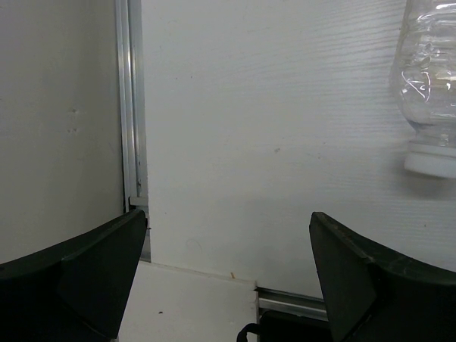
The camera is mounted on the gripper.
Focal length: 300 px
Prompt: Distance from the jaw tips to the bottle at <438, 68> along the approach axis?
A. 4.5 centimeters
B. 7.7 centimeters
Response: B

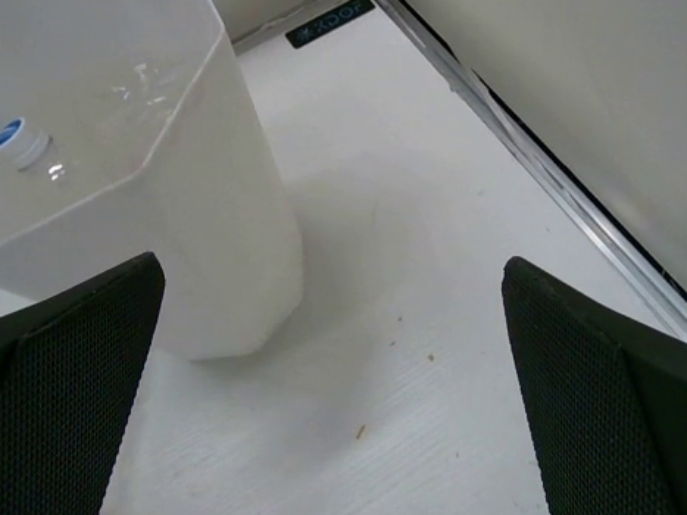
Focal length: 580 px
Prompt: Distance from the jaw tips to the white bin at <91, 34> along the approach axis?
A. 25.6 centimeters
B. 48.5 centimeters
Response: A

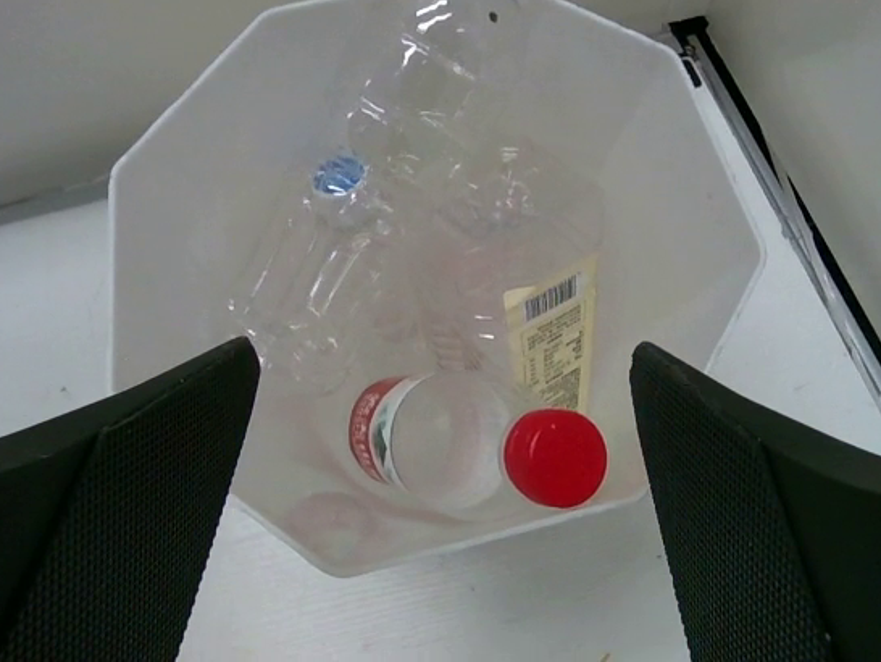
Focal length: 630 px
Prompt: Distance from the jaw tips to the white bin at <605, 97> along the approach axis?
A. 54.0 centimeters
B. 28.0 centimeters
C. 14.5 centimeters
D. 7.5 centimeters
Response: C

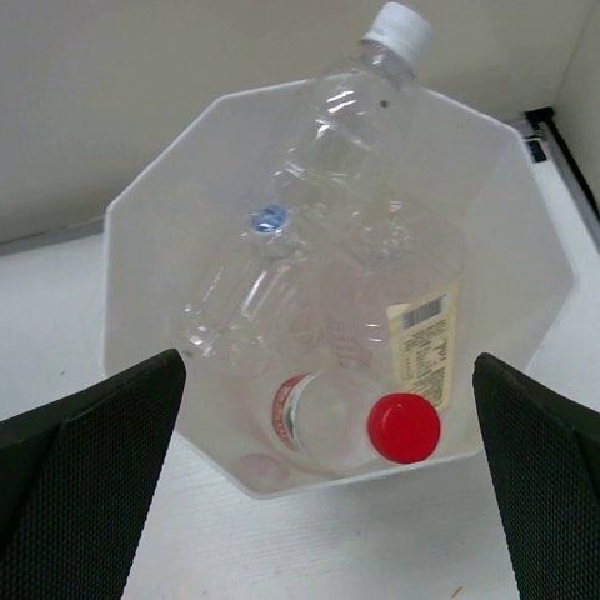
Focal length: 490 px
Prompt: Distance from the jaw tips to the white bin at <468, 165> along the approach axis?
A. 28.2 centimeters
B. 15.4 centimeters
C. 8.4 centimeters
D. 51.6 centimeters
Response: B

